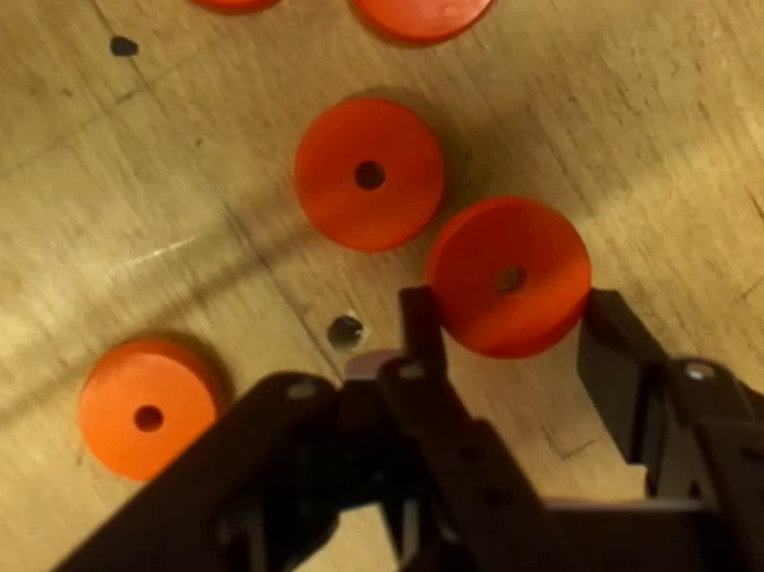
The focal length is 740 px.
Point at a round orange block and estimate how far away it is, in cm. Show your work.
Position in the image: (509, 269)
Edges: (482, 202), (539, 352)
Size in pixels = √((539 - 482)² + (352 - 202)²) = 160 px
Actual size ≈ 3.7 cm
Distance from the camera = focal length · actual size / size in pixels = 740 · 3.7 / 160 = 17.1 cm
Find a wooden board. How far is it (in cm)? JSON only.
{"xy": [10, 192], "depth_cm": 17.8}
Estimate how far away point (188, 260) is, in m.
0.18
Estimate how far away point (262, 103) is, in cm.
17.6
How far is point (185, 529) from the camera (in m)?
0.09
